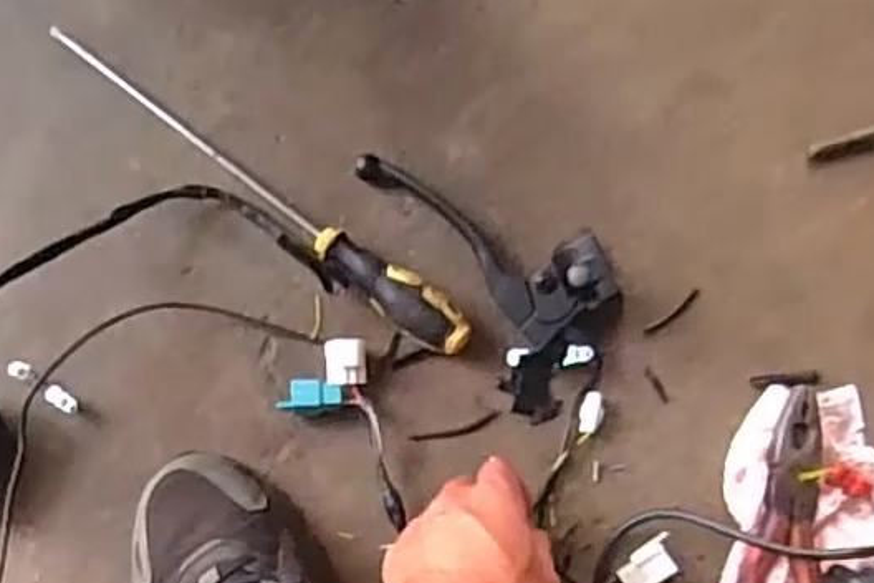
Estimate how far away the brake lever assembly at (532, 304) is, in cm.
58.4
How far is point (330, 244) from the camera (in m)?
0.588
